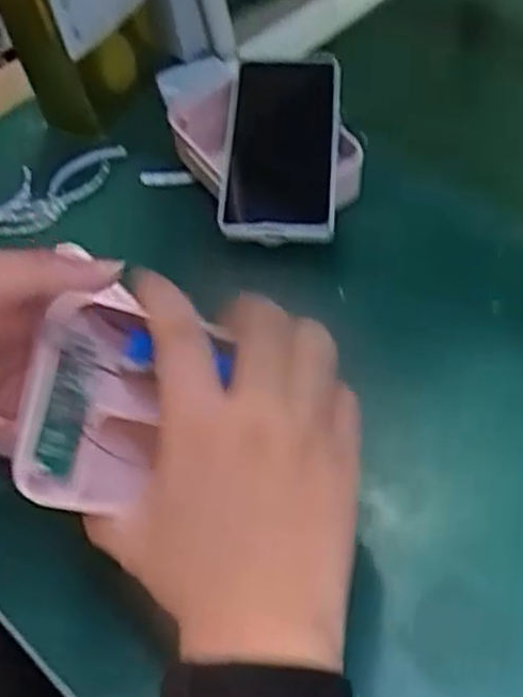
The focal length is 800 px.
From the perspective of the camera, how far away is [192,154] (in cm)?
61.3

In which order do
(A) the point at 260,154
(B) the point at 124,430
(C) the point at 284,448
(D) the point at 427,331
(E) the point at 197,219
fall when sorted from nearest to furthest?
(C) the point at 284,448
(B) the point at 124,430
(D) the point at 427,331
(E) the point at 197,219
(A) the point at 260,154

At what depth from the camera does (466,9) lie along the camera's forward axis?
0.781 metres

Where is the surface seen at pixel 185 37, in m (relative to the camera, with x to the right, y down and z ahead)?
(-0.063, -0.268, 0.730)

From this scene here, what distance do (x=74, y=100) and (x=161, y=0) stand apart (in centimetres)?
11.3

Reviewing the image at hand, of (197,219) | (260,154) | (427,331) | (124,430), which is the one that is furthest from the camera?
(260,154)

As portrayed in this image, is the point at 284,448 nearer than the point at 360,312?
Yes

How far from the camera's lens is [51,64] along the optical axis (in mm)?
660

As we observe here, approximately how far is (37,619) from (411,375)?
280 millimetres

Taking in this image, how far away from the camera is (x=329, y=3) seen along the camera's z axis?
904 mm

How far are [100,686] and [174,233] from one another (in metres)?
0.356

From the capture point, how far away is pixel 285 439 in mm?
344

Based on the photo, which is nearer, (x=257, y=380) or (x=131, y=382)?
(x=257, y=380)

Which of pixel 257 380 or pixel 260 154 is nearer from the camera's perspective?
pixel 257 380

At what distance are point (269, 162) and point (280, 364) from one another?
1.604 ft

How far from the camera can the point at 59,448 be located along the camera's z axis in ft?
1.311

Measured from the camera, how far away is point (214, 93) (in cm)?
64.8

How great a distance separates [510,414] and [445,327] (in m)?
0.100

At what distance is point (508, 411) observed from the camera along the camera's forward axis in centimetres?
50.8

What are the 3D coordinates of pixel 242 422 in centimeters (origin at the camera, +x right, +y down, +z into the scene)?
(-0.7, 3.1, 33.9)

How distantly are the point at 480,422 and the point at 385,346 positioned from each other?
10.4 centimetres

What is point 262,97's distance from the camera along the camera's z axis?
745 mm

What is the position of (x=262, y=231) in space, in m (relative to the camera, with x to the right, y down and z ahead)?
(0.002, -0.079, 0.558)
